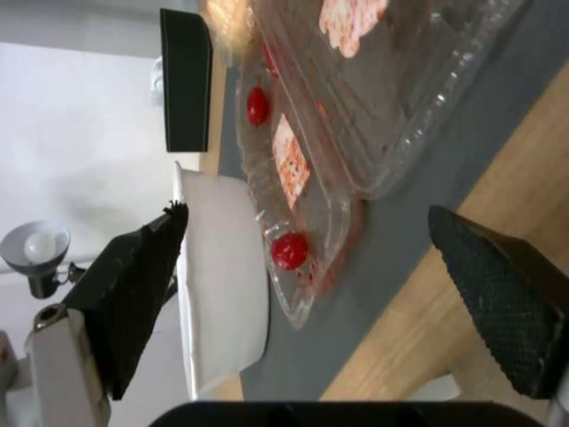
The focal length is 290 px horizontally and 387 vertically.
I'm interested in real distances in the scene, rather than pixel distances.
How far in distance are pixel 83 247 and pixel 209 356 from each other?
2.615ft

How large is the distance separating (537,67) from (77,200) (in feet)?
3.172

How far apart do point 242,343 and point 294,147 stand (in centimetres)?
19.3

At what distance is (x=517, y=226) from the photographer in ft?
0.378

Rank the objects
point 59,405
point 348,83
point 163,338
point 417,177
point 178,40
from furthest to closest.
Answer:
point 163,338 > point 178,40 > point 348,83 > point 417,177 > point 59,405

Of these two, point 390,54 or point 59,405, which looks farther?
point 390,54

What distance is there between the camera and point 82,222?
0.839 meters

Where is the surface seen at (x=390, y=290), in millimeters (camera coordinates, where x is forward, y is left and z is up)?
(177, -65, -37)

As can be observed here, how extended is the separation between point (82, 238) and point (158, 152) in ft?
1.090

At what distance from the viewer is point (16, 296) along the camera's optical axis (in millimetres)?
826

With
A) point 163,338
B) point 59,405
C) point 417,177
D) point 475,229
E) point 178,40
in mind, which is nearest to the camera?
point 59,405

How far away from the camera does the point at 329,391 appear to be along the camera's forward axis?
9.87 inches

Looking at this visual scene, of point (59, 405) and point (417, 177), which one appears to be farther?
point (417, 177)

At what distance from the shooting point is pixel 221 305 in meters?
0.300

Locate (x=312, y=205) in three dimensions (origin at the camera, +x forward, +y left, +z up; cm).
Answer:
(21.9, -2.1, 0.3)

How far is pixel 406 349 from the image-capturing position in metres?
0.170

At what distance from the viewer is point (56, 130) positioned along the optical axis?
0.680 m

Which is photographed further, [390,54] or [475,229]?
[390,54]

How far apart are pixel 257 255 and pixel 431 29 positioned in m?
0.237

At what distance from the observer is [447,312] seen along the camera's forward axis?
0.477 ft

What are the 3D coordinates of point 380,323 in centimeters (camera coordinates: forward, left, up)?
(18.7, -6.3, -5.5)

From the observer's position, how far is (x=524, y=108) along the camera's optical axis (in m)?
0.109

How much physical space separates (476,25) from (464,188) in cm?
5.2
